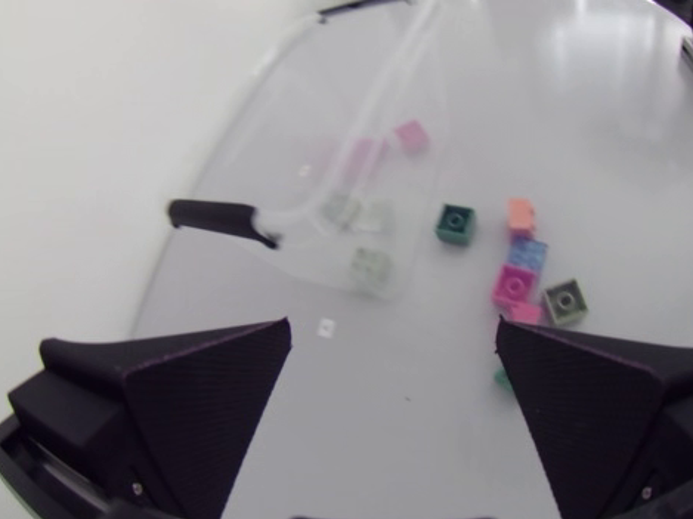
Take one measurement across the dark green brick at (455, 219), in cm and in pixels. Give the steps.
Actual size ~ 4.0 cm
Opposite edges: (452, 245), (458, 205)
Size in pixels = sqrt((458 - 452)**2 + (245 - 205)**2) = 40 px
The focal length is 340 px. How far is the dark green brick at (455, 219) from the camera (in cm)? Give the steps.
Distance = focal length * actual size / size in pixels = 340 * 4.0 / 40 = 34.0 cm
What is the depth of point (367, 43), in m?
0.335
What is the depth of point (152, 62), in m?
0.423
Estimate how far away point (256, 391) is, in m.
0.078
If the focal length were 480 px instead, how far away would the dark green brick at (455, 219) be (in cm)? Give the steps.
Distance = focal length * actual size / size in pixels = 480 * 4.0 / 40 = 48.0 cm
